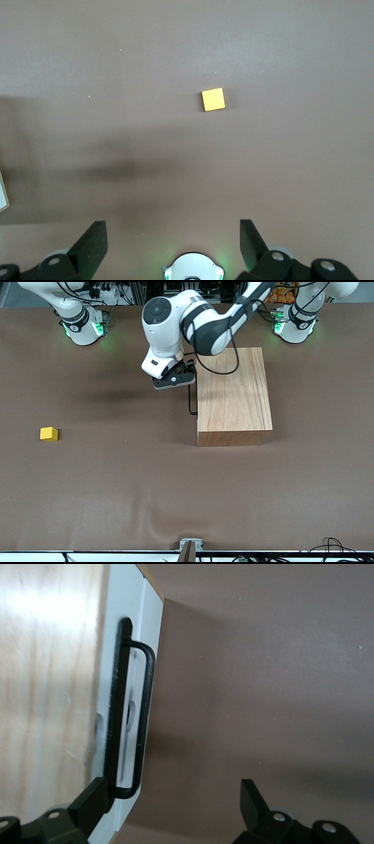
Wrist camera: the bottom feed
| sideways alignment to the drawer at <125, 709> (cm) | left: 5.2 |
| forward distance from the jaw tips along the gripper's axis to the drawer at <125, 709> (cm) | 6.2 |
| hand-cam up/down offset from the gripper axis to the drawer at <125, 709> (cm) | up: 5.3 |
